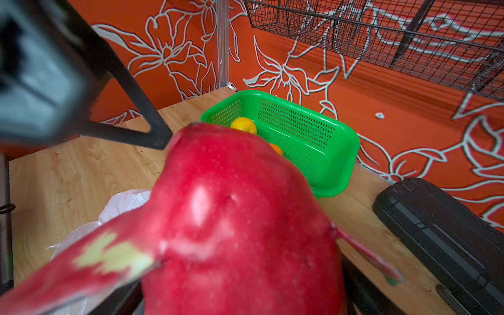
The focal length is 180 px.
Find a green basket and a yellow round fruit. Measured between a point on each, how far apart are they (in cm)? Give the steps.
Green basket: at (319, 143), depth ≈ 53.2 cm
Yellow round fruit: at (242, 124), depth ≈ 48.6 cm
Offset in the image plane ≈ 23.6 cm
Depth offset = 53.2 - 48.6 = 4.6 cm
Total distance = √(offset in the image plane² + depth offset²) = √(23.6² + 4.6²) = 24.0 cm
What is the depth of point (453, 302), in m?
0.296
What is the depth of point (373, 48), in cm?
41.3
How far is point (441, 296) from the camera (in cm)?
30.4
